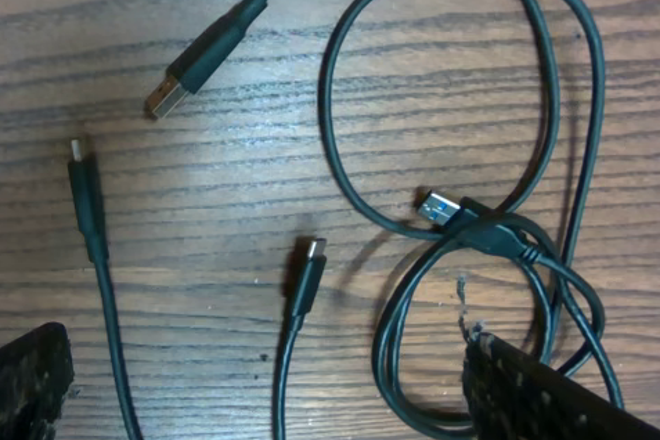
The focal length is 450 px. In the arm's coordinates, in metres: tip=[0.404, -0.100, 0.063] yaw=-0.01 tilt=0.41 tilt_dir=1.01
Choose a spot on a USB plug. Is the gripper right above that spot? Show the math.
USB plug: at (193, 71)
Going straight down, the gripper lands at: (228, 264)
Offset right in the image ≈ -0.013 m
Offset up in the image ≈ 0.066 m
Image right, in the arm's axes = (cos(yaw), sin(yaw)) = (cos(-0.01), sin(-0.01)) = (1.000, -0.010)
Image up, in the arm's axes = (-sin(yaw), cos(yaw)) = (0.010, 1.000)
Move = offset right × image right + offset up × image up = -0.013 × (1.000, -0.010) + 0.066 × (0.010, 1.000) = (-0.012, 0.066) m
Target = tip + move = (0.404, -0.100) + (-0.012, 0.066) = (0.392, -0.034) m
Distance to move = √((-0.012)² + 0.066²) = 0.067 m
Lined up (within 0.02 m)? 0.067 ≥ 0.02, so no
